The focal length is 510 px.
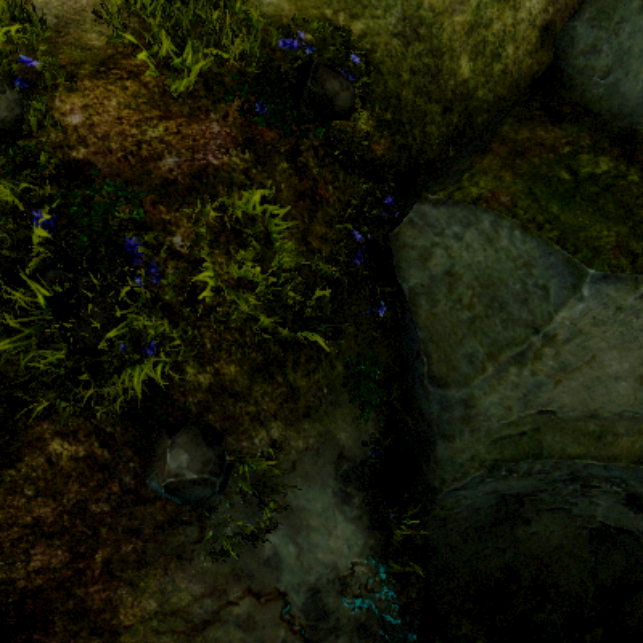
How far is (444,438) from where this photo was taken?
5850 mm

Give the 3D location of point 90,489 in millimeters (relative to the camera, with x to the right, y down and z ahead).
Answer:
(-1752, 1297, 4288)

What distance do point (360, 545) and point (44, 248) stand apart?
4.36 meters

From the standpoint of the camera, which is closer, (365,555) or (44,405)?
(44,405)

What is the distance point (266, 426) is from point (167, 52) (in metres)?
3.36

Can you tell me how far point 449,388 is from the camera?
5510mm

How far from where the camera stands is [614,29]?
4.87 metres

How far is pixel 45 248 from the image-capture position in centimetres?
398

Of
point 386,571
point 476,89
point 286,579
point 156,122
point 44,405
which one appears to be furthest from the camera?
point 386,571

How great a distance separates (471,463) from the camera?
5791 millimetres

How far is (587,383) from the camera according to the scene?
4730mm

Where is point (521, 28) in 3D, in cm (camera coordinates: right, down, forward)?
(229, -335, 554)

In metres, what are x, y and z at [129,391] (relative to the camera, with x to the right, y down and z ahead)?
(-1.34, 0.49, 3.89)

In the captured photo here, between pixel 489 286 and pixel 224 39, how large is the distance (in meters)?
3.25

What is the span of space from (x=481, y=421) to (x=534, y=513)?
260 cm

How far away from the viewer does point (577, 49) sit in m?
5.32

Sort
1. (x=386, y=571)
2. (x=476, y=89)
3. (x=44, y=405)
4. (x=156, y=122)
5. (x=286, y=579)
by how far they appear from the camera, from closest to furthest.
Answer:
(x=44, y=405) < (x=156, y=122) < (x=286, y=579) < (x=476, y=89) < (x=386, y=571)

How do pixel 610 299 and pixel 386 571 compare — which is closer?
pixel 610 299

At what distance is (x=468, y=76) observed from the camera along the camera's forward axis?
5.63 meters

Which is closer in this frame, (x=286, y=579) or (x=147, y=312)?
(x=147, y=312)

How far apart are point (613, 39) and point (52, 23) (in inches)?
206

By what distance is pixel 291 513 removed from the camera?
515 cm

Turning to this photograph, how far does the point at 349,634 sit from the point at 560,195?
544cm
